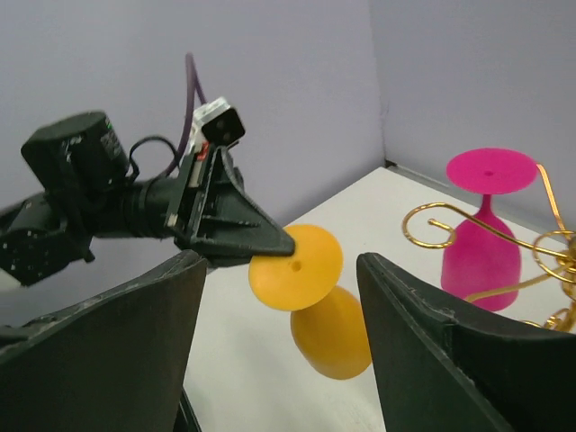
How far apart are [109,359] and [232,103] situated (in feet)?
2.282

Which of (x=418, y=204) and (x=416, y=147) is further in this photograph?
(x=416, y=147)

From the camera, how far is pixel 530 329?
2.64 inches

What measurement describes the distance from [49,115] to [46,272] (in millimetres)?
347

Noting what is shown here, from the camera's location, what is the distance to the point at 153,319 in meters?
0.091

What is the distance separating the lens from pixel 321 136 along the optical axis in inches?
34.31

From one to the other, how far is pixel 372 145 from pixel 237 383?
692 millimetres

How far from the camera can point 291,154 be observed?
846mm

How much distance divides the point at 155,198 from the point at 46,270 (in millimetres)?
127

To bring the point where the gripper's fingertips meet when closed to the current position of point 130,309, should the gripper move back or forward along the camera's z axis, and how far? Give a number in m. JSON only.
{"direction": "back", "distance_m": 0.066}

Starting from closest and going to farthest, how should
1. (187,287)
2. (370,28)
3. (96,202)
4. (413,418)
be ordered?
(413,418), (187,287), (96,202), (370,28)

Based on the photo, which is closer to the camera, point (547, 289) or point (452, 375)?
point (452, 375)

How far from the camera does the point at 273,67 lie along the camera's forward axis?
72.5 centimetres

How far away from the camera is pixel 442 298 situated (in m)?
0.092

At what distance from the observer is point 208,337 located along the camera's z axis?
681 mm

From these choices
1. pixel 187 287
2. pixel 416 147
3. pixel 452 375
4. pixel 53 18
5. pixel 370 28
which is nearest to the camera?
pixel 452 375

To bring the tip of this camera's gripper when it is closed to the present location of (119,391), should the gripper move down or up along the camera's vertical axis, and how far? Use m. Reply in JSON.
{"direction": "down", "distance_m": 0.019}

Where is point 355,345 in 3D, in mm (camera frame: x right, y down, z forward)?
(64, 122, 324)

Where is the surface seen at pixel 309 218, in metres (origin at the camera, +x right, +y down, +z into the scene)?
(0.059, 0.013, 0.895)

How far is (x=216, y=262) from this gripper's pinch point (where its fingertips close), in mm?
169

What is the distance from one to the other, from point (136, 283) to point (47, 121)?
0.593 meters

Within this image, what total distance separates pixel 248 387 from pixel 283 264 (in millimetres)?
400

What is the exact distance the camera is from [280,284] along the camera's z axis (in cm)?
26.4

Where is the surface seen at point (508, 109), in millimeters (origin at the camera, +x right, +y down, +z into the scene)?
(410, -191, 642)

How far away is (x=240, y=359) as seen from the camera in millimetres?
627

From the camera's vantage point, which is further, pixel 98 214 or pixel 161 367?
pixel 98 214

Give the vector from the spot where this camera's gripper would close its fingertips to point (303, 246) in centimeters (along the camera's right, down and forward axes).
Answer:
(1.7, 0.7, 12.7)
